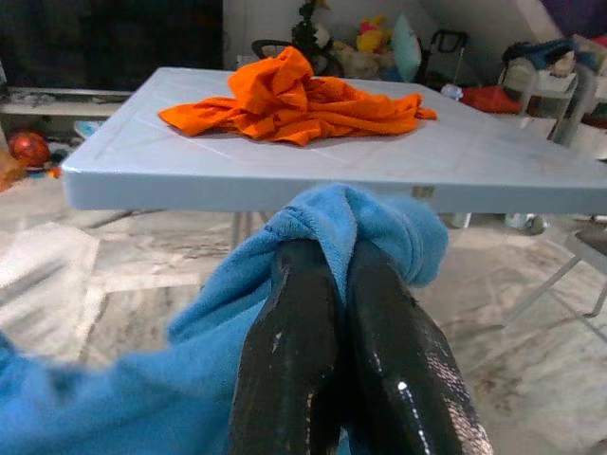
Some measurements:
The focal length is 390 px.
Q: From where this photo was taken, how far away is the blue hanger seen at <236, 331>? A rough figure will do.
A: I can't spot any blue hanger.
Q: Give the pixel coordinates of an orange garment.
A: <285, 100>
